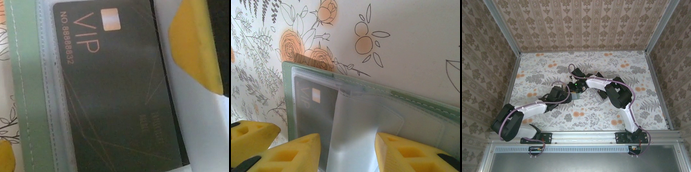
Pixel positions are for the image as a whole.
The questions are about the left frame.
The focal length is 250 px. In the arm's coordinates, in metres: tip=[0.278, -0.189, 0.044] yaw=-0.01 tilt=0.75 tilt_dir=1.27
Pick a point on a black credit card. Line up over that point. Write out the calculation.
Black credit card: pixel (118, 96)
Going straight down, the gripper lands at: (125, 146)
Gap right in the image ~ -0.004 m
Gap up in the image ~ 0.021 m
Image right, in the arm's axes = (cos(yaw), sin(yaw)) = (cos(-0.01), sin(-0.01)) = (1.000, -0.010)
Image up, in the arm's axes = (-sin(yaw), cos(yaw)) = (0.010, 1.000)
Move = gap right * image right + gap up * image up = -0.004 * (1.000, -0.010) + 0.021 * (0.010, 1.000) = (-0.004, 0.021) m
New position = tip + move = (0.278, -0.189) + (-0.004, 0.021) = (0.274, -0.168) m
Distance to move = sqrt((-0.004)**2 + 0.021**2) = 0.021 m
Lined up to begin with (within 0.02 m)? 0.021 >= 0.02, so no
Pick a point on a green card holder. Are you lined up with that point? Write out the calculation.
Green card holder: pixel (21, 96)
Going straight down, the gripper lands at: (125, 146)
Gap right in the image ~ -0.046 m
Gap up in the image ~ 0.021 m
Image right, in the arm's axes = (cos(yaw), sin(yaw)) = (cos(-0.01), sin(-0.01)) = (1.000, -0.010)
Image up, in the arm's axes = (-sin(yaw), cos(yaw)) = (0.010, 1.000)
Move = gap right * image right + gap up * image up = -0.046 * (1.000, -0.010) + 0.021 * (0.010, 1.000) = (-0.046, 0.021) m
New position = tip + move = (0.278, -0.189) + (-0.046, 0.021) = (0.232, -0.168) m
Distance to move = sqrt((-0.046)**2 + 0.021**2) = 0.051 m
Lined up (within 0.02 m)? 0.051 >= 0.02, so no
